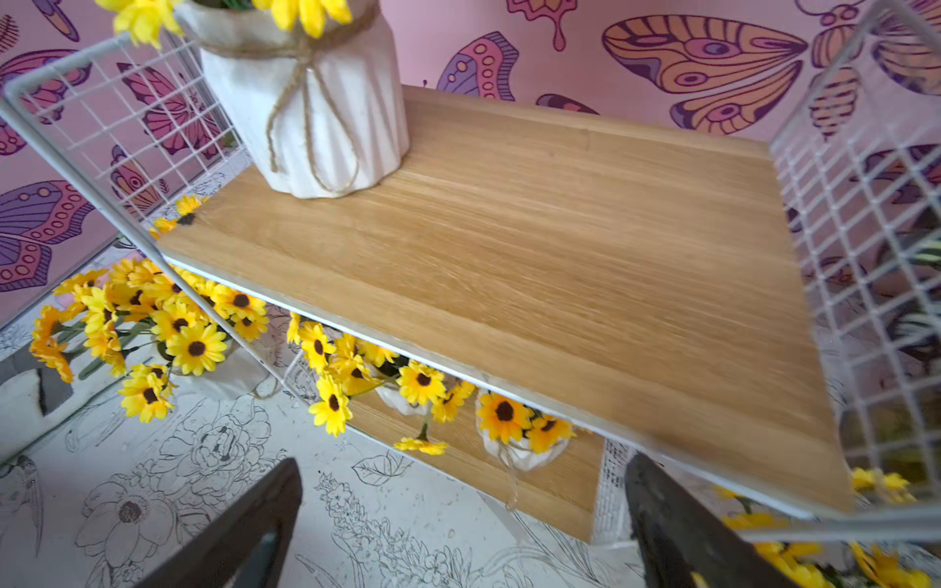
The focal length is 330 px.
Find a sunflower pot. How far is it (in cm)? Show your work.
Location: (351, 121)
Edges: (221, 104), (399, 78)
Size in the image = sqrt((399 - 221)^2 + (104 - 78)^2) = 180 px
Real size: about 8.4 cm
Distance = focal length * real size / size in the image = 330 * 8.4 / 180 = 15.4 cm
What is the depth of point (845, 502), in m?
0.096
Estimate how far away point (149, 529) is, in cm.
30.8
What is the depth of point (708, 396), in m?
0.115
